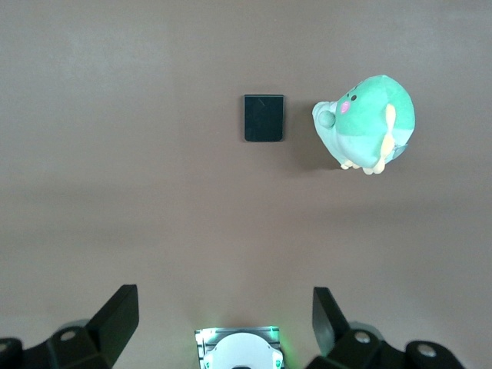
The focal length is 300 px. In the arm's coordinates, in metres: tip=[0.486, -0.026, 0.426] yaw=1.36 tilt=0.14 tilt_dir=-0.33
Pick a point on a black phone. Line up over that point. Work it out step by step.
Black phone: at (263, 117)
Spot straight below the gripper: (243, 159)
Offset right in the image ≈ 0.038 m
Offset up in the image ≈ 0.081 m
Image right, in the arm's axes = (cos(yaw), sin(yaw)) = (cos(1.36), sin(1.36)) = (0.209, 0.978)
Image up, in the arm's axes = (-sin(yaw), cos(yaw)) = (-0.978, 0.209)
Move = offset right × image right + offset up × image up = 0.038 × (0.209, 0.978) + 0.081 × (-0.978, 0.209) = (-0.071, 0.054) m
New position = tip + move = (0.486, -0.026) + (-0.071, 0.054) = (0.415, 0.028) m
Length of the move = √((-0.071)² + 0.054²) = 0.089 m
Lined up before the move (within 0.02 m)? 0.089 ≥ 0.02, so no
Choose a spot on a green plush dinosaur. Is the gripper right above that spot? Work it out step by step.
Green plush dinosaur: at (369, 124)
Spot straight below the gripper: (243, 159)
Offset right in the image ≈ 0.170 m
Offset up in the image ≈ 0.076 m
Image right, in the arm's axes = (cos(yaw), sin(yaw)) = (cos(1.36), sin(1.36)) = (0.209, 0.978)
Image up, in the arm's axes = (-sin(yaw), cos(yaw)) = (-0.978, 0.209)
Move = offset right × image right + offset up × image up = 0.170 × (0.209, 0.978) + 0.076 × (-0.978, 0.209) = (-0.039, 0.182) m
New position = tip + move = (0.486, -0.026) + (-0.039, 0.182) = (0.447, 0.156) m
Length of the move = √((-0.039)² + 0.182²) = 0.186 m
Lined up (within 0.02 m)? 0.186 ≥ 0.02, so no
